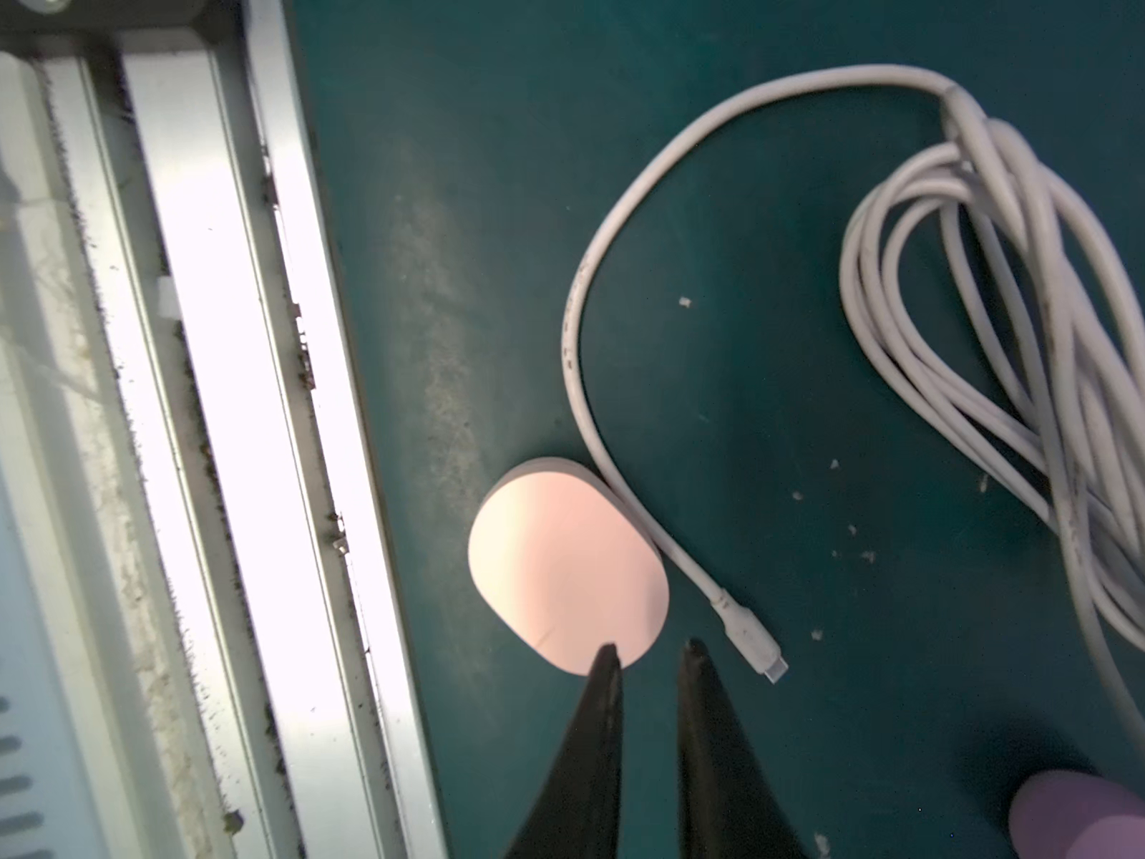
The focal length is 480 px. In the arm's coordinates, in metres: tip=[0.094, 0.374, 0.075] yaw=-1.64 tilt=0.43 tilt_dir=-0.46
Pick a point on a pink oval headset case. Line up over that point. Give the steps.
Pink oval headset case: pixel (565, 564)
Where the gripper would land: (636, 591)
Error right in the image ≈ -0.020 m
Error up in the image ≈ 0.009 m
Image right, in the arm's axes = (cos(yaw), sin(yaw)) = (cos(-1.64), sin(-1.64)) = (-0.069, -0.998)
Image up, in the arm's axes = (-sin(yaw), cos(yaw)) = (0.998, -0.069)
Move = error right × image right + error up × image up = -0.020 × (-0.069, -0.998) + 0.009 × (0.998, -0.069) = (0.010, 0.019) m
Goal = tip + move = (0.094, 0.374) + (0.010, 0.019) = (0.104, 0.393) m
Distance to move = √(0.010² + 0.019²) = 0.021 m
Lined up already (within 0.02 m)? 0.021 ≥ 0.02, so no
